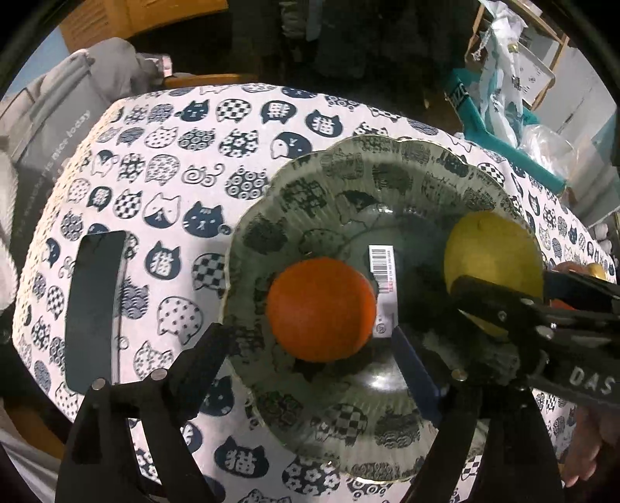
Report the depth value at the point at 166,387. [inches]
2.5

Report the point-to-point distance between the point at 166,387 and the point at 158,362. [inches]
4.5

What's the depth of the point at 391,101 in this frame, in inches?
20.0

So is the point at 299,384 further from the camera than 4 inches, would you say? Return a boolean.
true

what is distance between the point at 391,101 and the point at 299,384
[inches]
26.3

Which of these two is further from the camera: the point at 395,368, the point at 305,462?
point at 395,368

Give me the range from the camera to the point at 367,450. [inches]
5.1

The point at 395,368 and the point at 305,462: distance, in inches?
3.9

